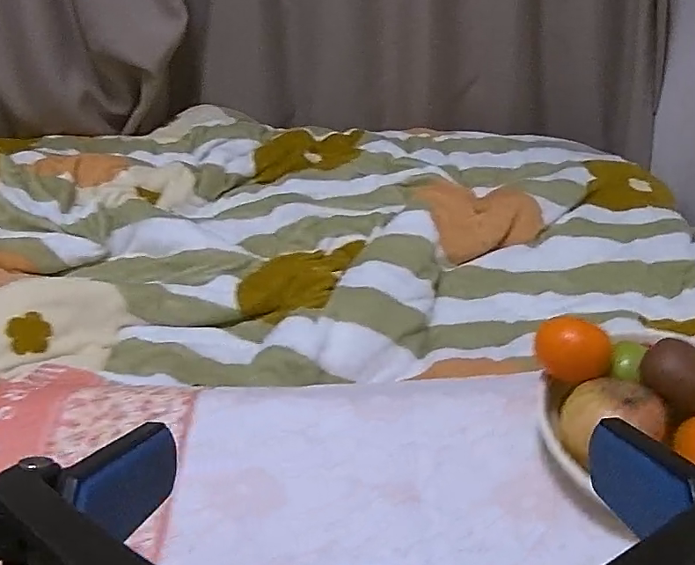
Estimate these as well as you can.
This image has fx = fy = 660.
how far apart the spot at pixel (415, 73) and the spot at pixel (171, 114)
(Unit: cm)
About 58.3cm, straight-line.
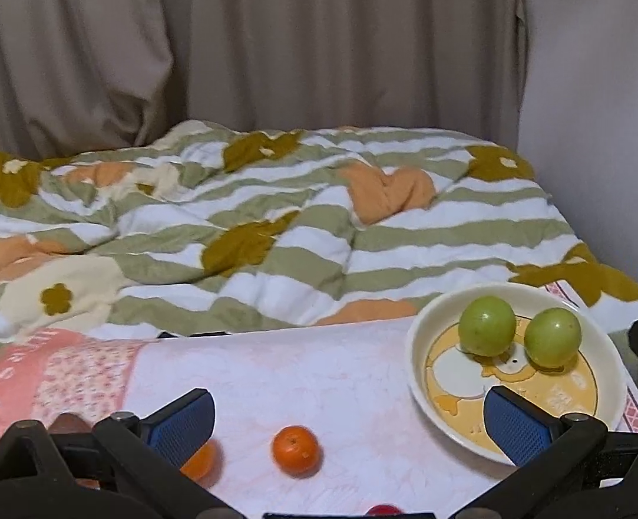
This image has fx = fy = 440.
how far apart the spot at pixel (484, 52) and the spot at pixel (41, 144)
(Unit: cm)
About 149.8cm, straight-line.
